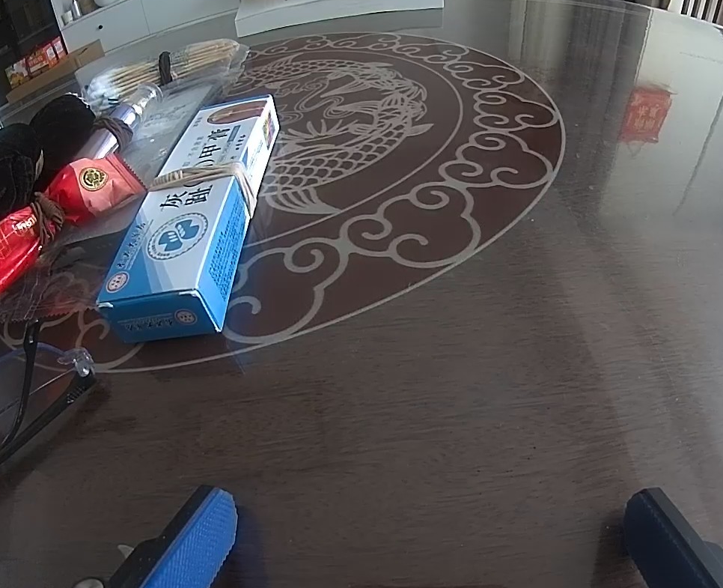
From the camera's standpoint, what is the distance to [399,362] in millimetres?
134

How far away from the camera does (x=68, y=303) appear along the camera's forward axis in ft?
0.557

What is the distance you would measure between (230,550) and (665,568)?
105 millimetres

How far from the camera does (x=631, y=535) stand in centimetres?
8.6

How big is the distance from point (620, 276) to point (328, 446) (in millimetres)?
116

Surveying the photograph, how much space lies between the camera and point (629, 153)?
0.659ft

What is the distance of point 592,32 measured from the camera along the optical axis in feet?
1.137

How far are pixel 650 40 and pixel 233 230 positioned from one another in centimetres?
44.6

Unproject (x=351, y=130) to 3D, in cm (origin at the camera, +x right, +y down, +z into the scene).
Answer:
(-0.7, -8.4, 22.9)

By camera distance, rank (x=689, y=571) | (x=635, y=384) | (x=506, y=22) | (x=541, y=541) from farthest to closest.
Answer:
(x=506, y=22) → (x=635, y=384) → (x=541, y=541) → (x=689, y=571)

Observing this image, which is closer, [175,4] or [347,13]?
[347,13]

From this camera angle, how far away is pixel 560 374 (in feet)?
0.409

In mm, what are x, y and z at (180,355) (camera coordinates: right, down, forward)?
(-61, 19, 146)

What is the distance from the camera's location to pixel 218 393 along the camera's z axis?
0.135 meters

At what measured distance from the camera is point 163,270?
0.413 feet

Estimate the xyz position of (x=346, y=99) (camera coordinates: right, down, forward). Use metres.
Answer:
(-0.011, -0.115, 0.256)

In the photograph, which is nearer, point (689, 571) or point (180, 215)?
point (689, 571)

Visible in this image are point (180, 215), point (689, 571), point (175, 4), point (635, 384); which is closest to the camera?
point (689, 571)

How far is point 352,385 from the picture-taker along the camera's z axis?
131 mm

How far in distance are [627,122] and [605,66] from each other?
0.100m

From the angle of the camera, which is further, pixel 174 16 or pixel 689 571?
pixel 174 16

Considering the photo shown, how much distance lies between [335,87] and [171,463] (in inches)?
9.25

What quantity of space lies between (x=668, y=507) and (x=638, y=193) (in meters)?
0.149
